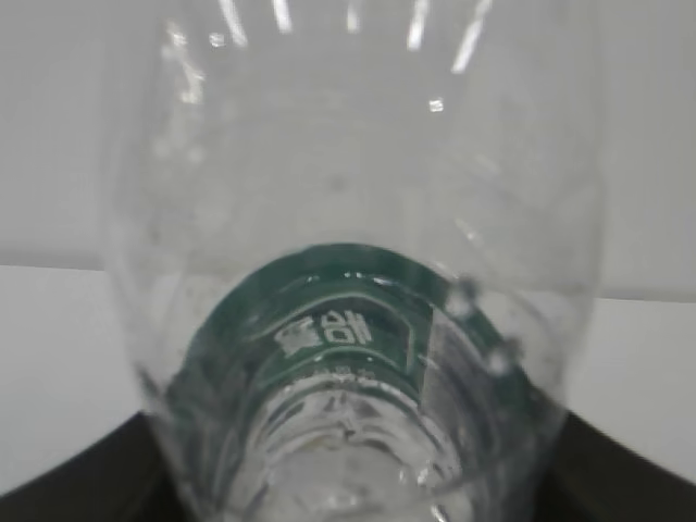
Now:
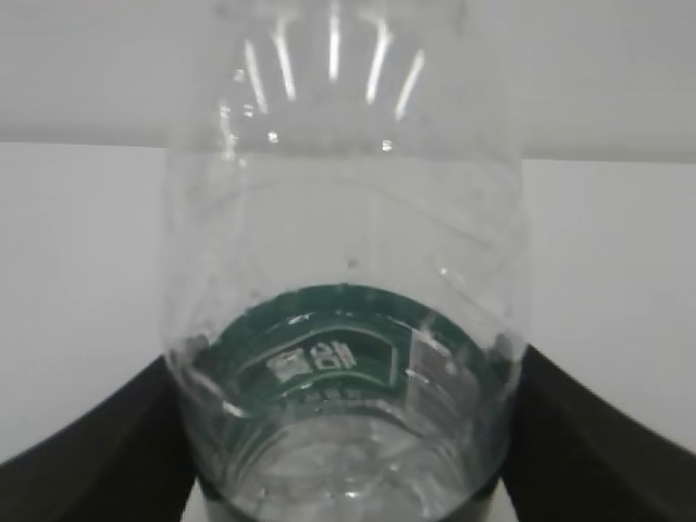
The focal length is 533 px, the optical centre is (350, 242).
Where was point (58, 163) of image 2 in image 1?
[57, 296]
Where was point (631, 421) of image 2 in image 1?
on the gripper
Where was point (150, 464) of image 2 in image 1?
on the gripper
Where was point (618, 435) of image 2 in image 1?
on the gripper
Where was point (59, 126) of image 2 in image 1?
[53, 252]
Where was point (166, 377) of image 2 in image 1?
on the gripper
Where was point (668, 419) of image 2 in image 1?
out of view
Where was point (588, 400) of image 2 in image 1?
on the gripper
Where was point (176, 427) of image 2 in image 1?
on the gripper
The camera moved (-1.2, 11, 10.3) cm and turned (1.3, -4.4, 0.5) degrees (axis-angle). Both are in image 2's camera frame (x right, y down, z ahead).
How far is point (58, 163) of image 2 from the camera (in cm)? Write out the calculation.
Same point in image 1: (57, 296)
Lens distortion: small
Corrected for the turn = (57, 296) rotated by (-1.3, 4.4, -0.5) degrees = (108, 308)
Parallax in y = 308 - 163 = 145 px
Pixels from centre = 308 - 242 = 66 px
Depth = (focal length × move down - pixels from centre × move ahead) / parallax = (533 × 11 - 66 × 10.3) / 145 = (5863 - 679.8) / 145 = 5183.2 / 145 = 35.7 cm
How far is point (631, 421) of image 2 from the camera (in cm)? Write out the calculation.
Same point in image 1: it moves with the camera, so can't triangulate
Depth ≈ 8.2 cm
